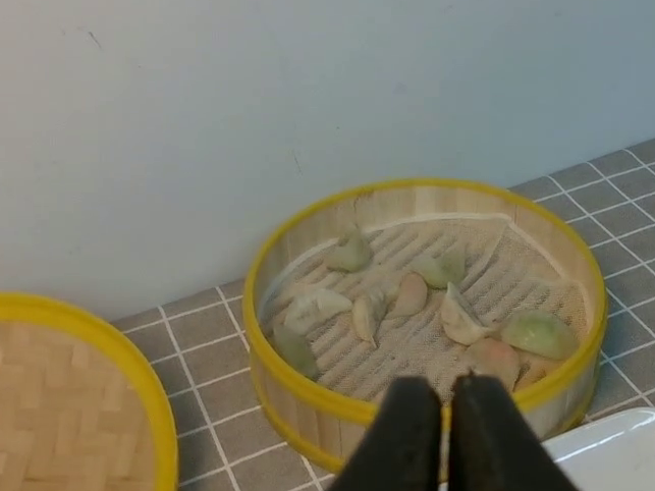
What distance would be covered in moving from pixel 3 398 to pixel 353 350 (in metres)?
0.232

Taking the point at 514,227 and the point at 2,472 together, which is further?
the point at 514,227

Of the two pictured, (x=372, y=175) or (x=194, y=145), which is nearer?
(x=194, y=145)

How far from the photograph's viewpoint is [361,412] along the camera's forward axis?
0.573m

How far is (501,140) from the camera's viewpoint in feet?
2.687

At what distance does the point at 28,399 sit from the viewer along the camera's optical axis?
2.064 ft

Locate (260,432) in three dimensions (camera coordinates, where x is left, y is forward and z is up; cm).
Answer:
(4.6, 65.0, -12.9)

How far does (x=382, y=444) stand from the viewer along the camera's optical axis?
0.313ft

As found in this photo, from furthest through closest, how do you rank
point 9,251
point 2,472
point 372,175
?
point 372,175 > point 9,251 > point 2,472

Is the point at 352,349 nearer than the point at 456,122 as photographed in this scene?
Yes

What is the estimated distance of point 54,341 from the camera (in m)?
0.648

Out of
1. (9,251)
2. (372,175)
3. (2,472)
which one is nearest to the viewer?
(2,472)

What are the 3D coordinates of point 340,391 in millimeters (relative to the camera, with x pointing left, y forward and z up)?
(-9, 639, -101)

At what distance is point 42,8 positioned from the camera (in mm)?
589

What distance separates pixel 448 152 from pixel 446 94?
0.060 m

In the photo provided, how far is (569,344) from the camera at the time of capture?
0.645 metres

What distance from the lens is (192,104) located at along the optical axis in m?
0.671

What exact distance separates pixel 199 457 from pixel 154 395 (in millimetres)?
57

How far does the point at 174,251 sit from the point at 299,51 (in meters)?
0.188

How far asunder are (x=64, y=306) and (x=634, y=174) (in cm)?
54.5

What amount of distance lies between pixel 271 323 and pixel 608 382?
0.825 ft

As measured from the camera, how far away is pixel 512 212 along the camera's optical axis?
744mm

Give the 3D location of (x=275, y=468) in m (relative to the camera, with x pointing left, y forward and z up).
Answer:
(0.034, 0.626, -0.148)
